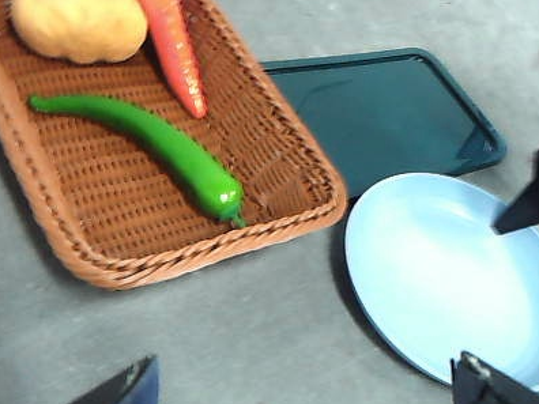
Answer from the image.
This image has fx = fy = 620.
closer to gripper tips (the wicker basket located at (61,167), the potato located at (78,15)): the wicker basket
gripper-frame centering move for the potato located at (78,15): left by 160mm / up by 73mm
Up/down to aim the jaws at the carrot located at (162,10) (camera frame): up
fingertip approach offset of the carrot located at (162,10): 391mm
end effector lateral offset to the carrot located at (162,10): left by 111mm
